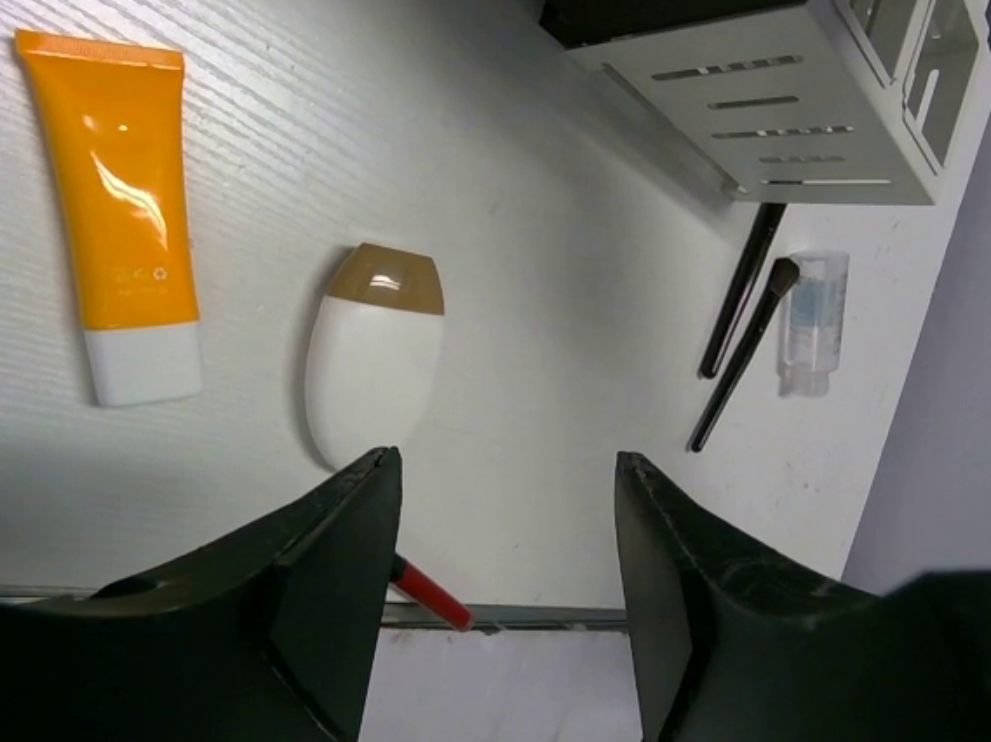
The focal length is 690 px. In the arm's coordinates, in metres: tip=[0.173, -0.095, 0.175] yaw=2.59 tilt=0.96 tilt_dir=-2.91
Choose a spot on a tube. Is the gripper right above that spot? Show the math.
Tube: pixel (108, 98)
Going straight down, the gripper lands at: (218, 351)
Offset right in the picture ~ -0.028 m
Offset up in the picture ~ 0.089 m
Picture right, in the arm's axes = (cos(yaw), sin(yaw)) = (cos(2.59), sin(2.59)) = (-0.852, 0.524)
Picture up, in the arm's axes = (-sin(yaw), cos(yaw)) = (-0.524, -0.852)
Move = offset right * picture right + offset up * picture up = -0.028 * (-0.852, 0.524) + 0.089 * (-0.524, -0.852) = (-0.023, -0.090) m
Goal = tip + move = (0.173, -0.095) + (-0.023, -0.090) = (0.150, -0.185) m
Length of the move = sqrt((-0.023)**2 + (-0.090)**2) = 0.093 m
Lined up (within 0.02 m)? 0.093 >= 0.02, so no
